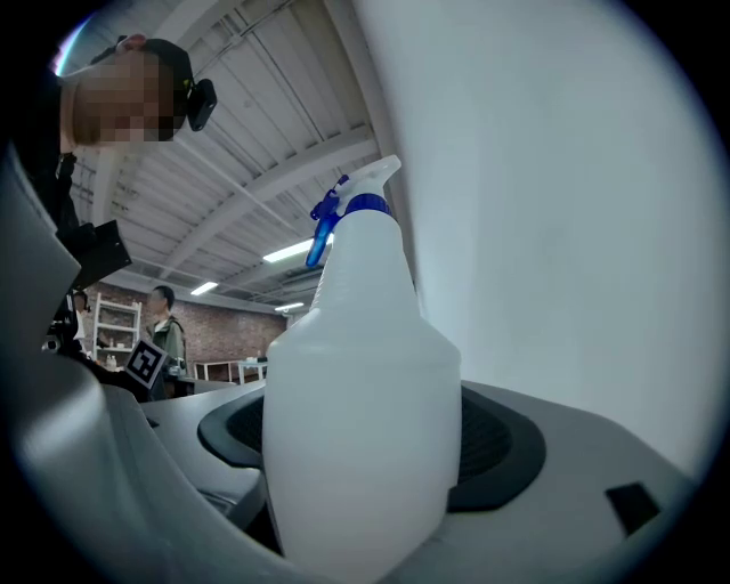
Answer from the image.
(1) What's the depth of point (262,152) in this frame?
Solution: 1.606m.
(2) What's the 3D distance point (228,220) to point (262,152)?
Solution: 1.148m.
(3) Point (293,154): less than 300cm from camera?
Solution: Yes.
